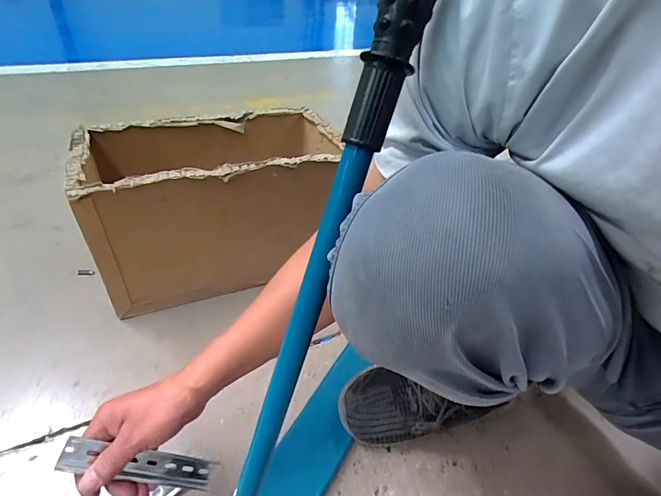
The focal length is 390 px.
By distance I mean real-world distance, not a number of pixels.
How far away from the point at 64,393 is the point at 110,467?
258 mm

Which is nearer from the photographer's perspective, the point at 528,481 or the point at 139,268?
the point at 528,481

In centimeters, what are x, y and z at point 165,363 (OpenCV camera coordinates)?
(-26.5, 18.5, 61.4)

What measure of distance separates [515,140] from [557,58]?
51 mm

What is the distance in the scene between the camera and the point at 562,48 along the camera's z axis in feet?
0.679

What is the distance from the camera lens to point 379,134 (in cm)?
25.0

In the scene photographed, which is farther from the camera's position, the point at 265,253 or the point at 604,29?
the point at 265,253

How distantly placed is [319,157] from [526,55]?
0.457 meters

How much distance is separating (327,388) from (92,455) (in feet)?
0.976

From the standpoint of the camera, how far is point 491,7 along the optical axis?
21.8cm

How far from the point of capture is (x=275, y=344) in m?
0.431

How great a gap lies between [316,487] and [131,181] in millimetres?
483

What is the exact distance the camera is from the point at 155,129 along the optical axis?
0.713 metres

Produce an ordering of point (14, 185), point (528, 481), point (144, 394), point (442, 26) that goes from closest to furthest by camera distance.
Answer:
point (442, 26) < point (144, 394) < point (528, 481) < point (14, 185)

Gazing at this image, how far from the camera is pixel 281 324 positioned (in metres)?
0.425

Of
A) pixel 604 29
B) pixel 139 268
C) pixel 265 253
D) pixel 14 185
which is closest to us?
pixel 604 29

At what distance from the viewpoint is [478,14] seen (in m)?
0.225

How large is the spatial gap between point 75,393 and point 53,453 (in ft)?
0.271

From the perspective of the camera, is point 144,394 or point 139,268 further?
point 139,268

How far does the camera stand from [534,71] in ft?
0.709

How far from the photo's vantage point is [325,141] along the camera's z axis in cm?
76.3

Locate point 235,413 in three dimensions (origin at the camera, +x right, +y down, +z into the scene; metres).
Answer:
(-0.141, 0.245, 0.568)

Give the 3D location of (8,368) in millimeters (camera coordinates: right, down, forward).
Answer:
(-496, 185, 580)
